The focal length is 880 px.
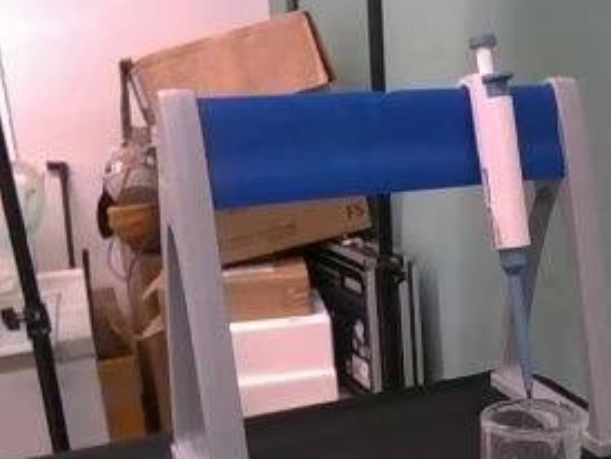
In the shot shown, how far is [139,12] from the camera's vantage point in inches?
101.61

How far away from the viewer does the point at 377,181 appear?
23.02 inches

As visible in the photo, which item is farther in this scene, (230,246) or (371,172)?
(230,246)

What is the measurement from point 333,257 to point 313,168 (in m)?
1.246

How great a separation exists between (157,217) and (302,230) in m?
0.434

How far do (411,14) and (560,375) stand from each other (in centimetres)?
74.7

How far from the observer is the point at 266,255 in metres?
1.857

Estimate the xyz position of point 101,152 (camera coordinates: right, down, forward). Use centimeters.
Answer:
(-55.4, -20.9, 261.9)

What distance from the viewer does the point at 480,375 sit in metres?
0.798

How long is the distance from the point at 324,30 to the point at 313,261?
61.2 cm

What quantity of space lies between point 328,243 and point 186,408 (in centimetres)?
124.3

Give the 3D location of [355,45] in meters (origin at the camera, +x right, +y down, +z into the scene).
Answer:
(0.116, -0.406, 1.996)

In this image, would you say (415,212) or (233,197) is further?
(415,212)

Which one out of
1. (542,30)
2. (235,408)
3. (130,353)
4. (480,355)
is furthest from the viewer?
(130,353)

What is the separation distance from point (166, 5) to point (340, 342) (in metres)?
1.224

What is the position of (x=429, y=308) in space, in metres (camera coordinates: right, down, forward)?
(0.248, 0.159, 1.749)

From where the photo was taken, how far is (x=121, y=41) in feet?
8.477

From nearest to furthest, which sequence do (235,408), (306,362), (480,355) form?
(235,408) → (480,355) → (306,362)

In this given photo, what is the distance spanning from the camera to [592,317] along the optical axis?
0.622 metres

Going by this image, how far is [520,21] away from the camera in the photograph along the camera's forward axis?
1277 millimetres

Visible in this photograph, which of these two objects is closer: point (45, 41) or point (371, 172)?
point (371, 172)

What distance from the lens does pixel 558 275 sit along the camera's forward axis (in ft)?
4.041

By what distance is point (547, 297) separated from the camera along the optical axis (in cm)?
127.3
